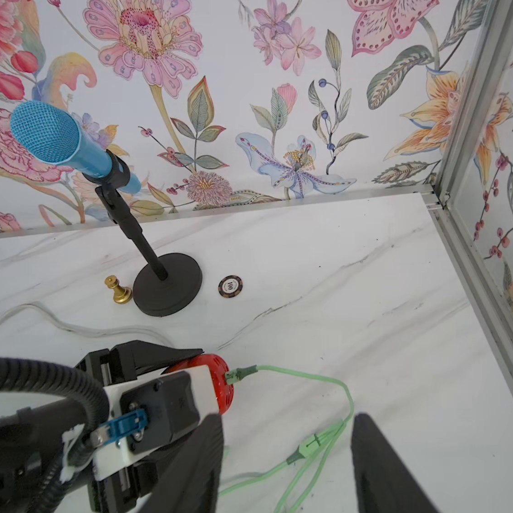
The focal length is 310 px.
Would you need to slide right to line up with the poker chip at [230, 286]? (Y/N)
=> N
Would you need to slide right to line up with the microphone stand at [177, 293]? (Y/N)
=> N
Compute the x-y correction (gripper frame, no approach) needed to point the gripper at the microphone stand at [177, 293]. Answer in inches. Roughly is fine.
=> 7 in left and 7 in down
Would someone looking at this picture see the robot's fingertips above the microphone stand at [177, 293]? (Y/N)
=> N
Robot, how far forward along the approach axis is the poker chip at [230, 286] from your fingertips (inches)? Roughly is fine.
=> 14 in
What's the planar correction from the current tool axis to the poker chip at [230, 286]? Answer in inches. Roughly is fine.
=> 4 in left and 7 in down
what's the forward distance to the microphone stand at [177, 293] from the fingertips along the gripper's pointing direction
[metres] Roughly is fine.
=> 0.35 m
